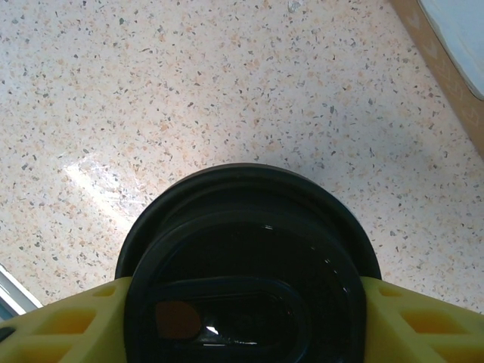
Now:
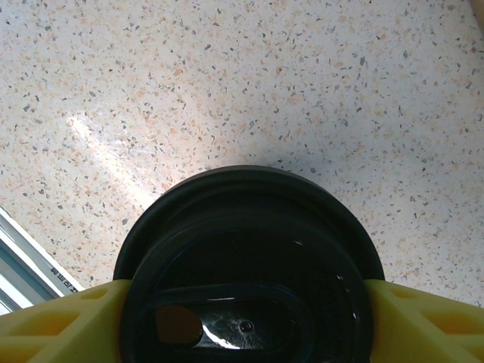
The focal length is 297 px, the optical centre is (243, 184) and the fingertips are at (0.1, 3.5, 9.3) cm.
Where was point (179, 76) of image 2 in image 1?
[165, 131]
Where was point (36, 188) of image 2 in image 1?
[32, 241]
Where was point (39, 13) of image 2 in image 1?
[38, 83]
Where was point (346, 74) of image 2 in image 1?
[318, 122]
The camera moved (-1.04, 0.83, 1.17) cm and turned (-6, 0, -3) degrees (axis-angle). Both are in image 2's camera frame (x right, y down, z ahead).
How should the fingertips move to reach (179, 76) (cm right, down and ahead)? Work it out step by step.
Match in image 1: (165, 131)
Lens distortion: small
With the camera's turn undone = (165, 131) rotated by (6, 0, 3) degrees = (167, 94)
Shift in y = 94 - 76 = 18 px
Pixels from centre = 94 - 184 = -90 px
Depth = (focal length × move down - pixels from centre × move ahead) / shift = (297 × 0.83 - (-90) × 1.17) / 18 = (246.51 - (-105.3)) / 18 = 351.81 / 18 = 19.5 cm
Right of the camera = (x - centre x) × depth / focal length = (179 - 243) × 19.5 / 297 = -4.2 cm
Down from the camera = (y - centre y) × depth / focal length = (76 - 184) × 19.5 / 297 = -7.1 cm
Offset = (right, down, depth) - fingertips = (-4.2, -7.1, 19.5) - (0.1, 3.5, 9.3) = (-4.3, -10.6, 10.2) cm
If I closed now, would that point be between the fingertips? no
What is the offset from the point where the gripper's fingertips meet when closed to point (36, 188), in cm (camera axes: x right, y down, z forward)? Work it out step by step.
Match in image 1: (32, 241)
Lens distortion: small, but the shift is too small to rely on once the turn is undone
Depth ≈ 20.9 cm
Right of the camera = (x - centre x) × depth / focal length = (36 - 243) × 20.9 / 297 = -14.6 cm
Down from the camera = (y - centre y) × depth / focal length = (188 - 184) × 20.9 / 297 = 0.3 cm
Offset = (right, down, depth) - fingertips = (-14.6, 0.3, 20.9) - (0.1, 3.5, 9.3) = (-14.7, -3.2, 11.6) cm
If I closed now, would that point be between the fingertips? no
